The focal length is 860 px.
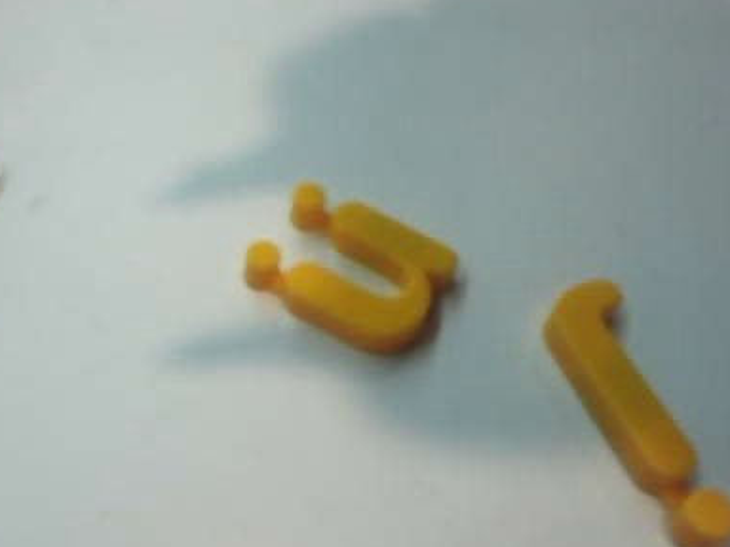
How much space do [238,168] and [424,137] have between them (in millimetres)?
34

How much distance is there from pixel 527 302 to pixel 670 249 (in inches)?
1.08

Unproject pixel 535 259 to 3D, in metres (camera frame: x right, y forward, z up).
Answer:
(0.028, 0.144, 0.002)

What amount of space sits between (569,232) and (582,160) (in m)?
0.016

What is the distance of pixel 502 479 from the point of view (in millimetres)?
123

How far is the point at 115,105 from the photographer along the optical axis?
0.152 metres

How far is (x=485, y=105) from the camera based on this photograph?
0.162m

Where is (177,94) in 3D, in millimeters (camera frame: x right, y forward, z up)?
(-34, 155, 32)

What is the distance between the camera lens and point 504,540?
11.8cm

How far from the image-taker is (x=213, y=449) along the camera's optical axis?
0.120 meters

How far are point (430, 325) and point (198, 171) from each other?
0.156 ft

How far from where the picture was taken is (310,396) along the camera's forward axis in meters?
0.126

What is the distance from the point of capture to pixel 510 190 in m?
0.151

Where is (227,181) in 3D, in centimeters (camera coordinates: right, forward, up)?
(-2.3, 14.6, 1.6)

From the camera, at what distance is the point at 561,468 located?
125 millimetres

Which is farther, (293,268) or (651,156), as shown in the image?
(651,156)

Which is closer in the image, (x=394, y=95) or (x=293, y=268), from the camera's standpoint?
(x=293, y=268)

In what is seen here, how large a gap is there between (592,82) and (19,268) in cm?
10.8

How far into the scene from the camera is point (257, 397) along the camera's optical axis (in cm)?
12.5

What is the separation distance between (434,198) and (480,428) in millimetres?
42
